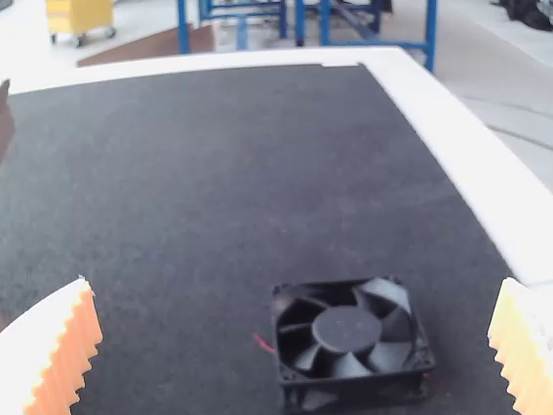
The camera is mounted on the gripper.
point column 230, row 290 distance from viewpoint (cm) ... 41
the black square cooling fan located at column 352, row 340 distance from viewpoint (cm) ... 32
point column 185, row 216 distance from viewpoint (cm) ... 51
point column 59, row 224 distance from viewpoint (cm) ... 50
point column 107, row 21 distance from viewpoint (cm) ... 438
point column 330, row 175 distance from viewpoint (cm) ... 57
